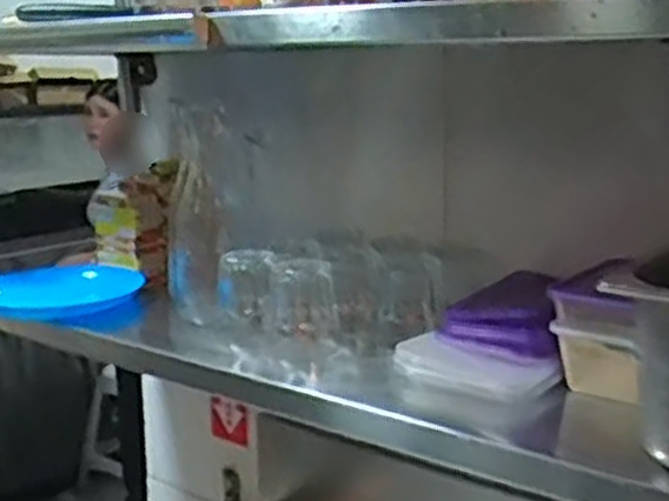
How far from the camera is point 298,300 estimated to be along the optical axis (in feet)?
3.322

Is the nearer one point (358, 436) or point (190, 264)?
point (358, 436)

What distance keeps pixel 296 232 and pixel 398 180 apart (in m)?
0.156

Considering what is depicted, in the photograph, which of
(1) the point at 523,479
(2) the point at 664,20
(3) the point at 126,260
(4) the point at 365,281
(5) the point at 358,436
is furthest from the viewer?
(3) the point at 126,260

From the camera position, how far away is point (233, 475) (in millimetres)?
1447

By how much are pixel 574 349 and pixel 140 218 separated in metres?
0.697

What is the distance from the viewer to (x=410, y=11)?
0.762m

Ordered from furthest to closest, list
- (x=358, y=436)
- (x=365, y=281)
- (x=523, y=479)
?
(x=365, y=281) → (x=358, y=436) → (x=523, y=479)

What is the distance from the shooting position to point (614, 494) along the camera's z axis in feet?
2.335

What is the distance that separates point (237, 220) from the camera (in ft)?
3.893

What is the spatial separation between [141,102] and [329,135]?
39.1 centimetres

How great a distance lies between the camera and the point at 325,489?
1.282 metres

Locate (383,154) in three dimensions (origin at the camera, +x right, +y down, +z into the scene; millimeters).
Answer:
(63, -124, 1175)

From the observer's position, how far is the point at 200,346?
3.672 ft

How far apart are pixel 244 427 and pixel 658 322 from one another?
2.779 ft

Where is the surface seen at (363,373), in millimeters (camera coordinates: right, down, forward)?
(31, 132, 994)

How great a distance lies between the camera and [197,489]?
150.5 centimetres

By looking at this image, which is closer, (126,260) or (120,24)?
(120,24)

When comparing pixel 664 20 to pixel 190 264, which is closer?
pixel 664 20

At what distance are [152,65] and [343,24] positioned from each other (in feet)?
2.240

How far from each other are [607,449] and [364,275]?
1.162 feet

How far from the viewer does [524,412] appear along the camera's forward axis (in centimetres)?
84.9

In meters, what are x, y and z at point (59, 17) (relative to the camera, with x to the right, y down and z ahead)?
(-0.330, -0.281, 1.096)
